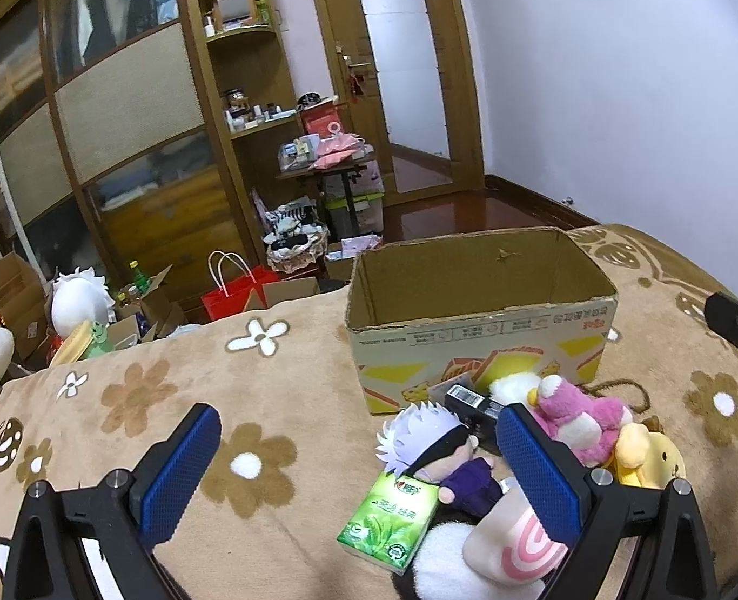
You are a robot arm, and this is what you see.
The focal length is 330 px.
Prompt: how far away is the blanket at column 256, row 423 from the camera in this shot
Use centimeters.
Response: 31.8 cm

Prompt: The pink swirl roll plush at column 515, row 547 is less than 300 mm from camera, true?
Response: Yep

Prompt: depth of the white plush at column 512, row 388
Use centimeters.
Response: 24.5 cm

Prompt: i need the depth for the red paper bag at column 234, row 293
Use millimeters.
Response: 852 mm

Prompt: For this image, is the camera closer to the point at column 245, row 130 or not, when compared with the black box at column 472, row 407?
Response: Nope

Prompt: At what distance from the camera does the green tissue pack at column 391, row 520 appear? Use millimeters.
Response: 191 mm

